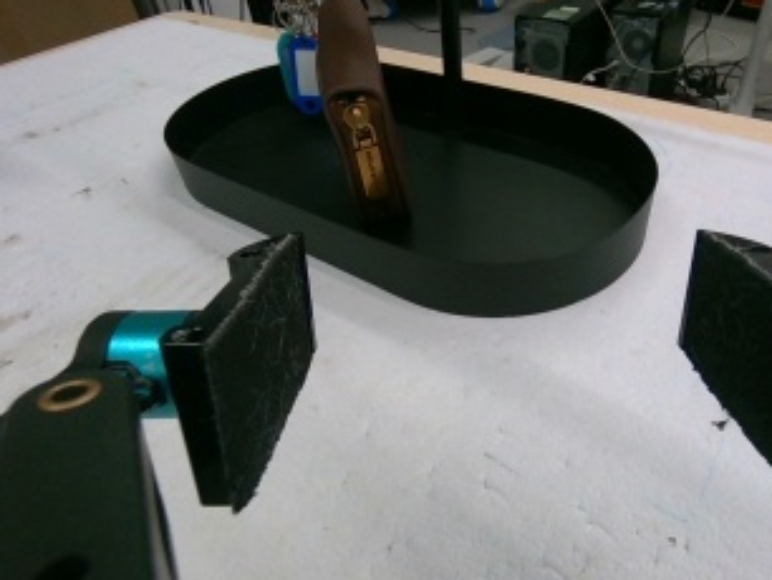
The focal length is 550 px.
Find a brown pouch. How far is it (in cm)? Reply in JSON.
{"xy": [359, 114], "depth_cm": 22.1}
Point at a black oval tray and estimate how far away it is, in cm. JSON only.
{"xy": [533, 180], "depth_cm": 30.8}
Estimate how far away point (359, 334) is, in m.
0.229
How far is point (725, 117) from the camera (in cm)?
39.5
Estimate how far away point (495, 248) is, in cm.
26.5
